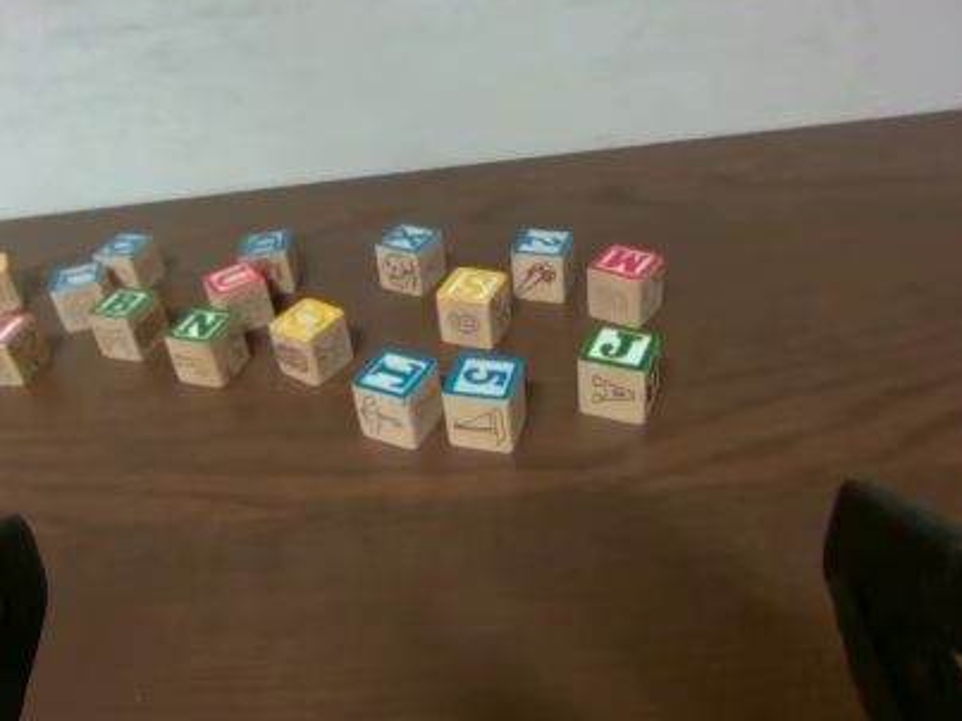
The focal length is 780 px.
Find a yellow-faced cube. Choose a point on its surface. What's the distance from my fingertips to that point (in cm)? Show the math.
Where the fingertips would meet: at (410, 572), depth ≈ 9.5 cm
Yellow-faced cube: at (311, 335), depth ≈ 38.6 cm
Forward = object depth − fingertip depth = 38.6 − 9.5 = 29.1 cm
Right of the fingertips ≈ -5.0 cm
Down from the fingertips ≈ -1.1 cm
Straight-line distance = √(forward² + right² + down²) = √(29.1² + (-5.0)² + (-1.1)²) = 29.5 cm
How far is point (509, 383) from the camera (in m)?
0.330
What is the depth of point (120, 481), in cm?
35.8
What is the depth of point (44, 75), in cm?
58.9
